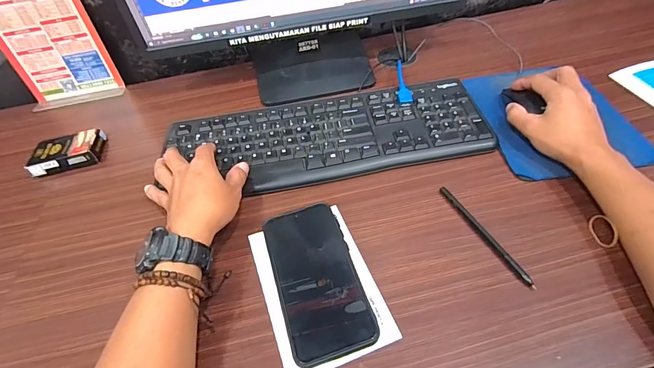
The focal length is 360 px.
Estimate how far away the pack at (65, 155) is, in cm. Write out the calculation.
Opposite edges: (26, 162), (105, 143)
Physical size across the view: about 11.9 cm
Apparent size = sqrt((105 - 26)^2 + (162 - 143)^2) = 81 px
Distance = focal length * physical size / apparent size = 360 * 11.9 / 81 = 52.9 cm
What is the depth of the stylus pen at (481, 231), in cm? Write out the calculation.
Opposite edges: (440, 188), (535, 288)
Physical size across the view: about 14.7 cm
Apparent size = sqrt((535 - 440)^2 + (288 - 188)^2) = 138 px
Distance = focal length * physical size / apparent size = 360 * 14.7 / 138 = 38.3 cm
